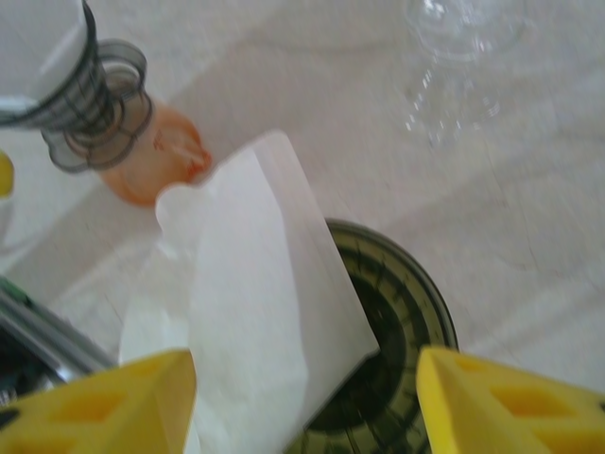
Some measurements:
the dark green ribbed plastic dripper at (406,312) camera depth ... 15.7 cm
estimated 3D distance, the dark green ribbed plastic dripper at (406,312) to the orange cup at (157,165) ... 25.1 cm
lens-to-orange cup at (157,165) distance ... 32.0 cm
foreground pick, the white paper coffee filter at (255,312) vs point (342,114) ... the white paper coffee filter at (255,312)
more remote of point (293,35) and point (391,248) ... point (293,35)
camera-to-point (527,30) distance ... 34.5 cm
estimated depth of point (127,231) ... 37.3 cm
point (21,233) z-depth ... 39.8 cm
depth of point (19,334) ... 36.4 cm
